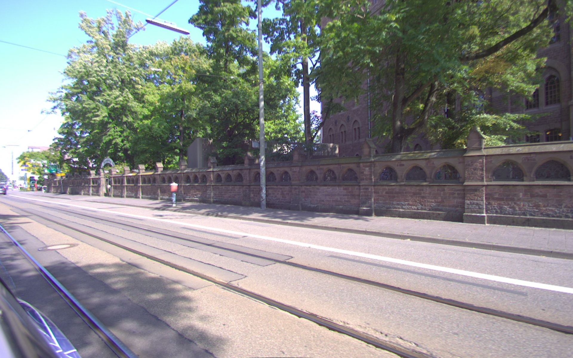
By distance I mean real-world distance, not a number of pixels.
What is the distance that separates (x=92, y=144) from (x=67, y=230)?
3677 centimetres

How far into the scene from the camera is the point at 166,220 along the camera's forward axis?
11732mm

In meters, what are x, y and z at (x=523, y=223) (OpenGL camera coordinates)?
(6.62, -1.21, -8.14)

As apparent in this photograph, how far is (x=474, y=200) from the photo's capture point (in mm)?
8895

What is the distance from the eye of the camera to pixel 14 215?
14.8 m

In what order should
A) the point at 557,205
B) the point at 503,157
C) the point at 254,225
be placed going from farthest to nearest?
1. the point at 254,225
2. the point at 503,157
3. the point at 557,205

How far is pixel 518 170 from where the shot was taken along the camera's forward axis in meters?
8.36

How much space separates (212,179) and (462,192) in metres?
13.4

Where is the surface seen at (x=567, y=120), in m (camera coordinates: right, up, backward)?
(18.20, 3.54, -18.99)

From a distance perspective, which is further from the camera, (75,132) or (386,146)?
(75,132)

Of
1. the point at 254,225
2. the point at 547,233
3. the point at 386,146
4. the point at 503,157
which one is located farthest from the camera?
the point at 386,146

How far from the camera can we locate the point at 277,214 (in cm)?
1288

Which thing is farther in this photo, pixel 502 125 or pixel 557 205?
pixel 502 125

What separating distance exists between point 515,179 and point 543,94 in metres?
17.4

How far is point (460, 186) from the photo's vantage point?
9.24m

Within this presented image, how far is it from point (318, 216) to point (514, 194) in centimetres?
609

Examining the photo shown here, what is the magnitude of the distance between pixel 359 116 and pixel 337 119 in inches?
178

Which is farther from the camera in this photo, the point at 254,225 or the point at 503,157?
the point at 254,225

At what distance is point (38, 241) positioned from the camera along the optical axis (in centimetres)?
765

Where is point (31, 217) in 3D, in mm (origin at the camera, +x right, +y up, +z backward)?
(-11607, -1780, -13788)

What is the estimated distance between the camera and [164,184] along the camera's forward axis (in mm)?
22590

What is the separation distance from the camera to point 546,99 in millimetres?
20170

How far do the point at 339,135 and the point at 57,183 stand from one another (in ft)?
144
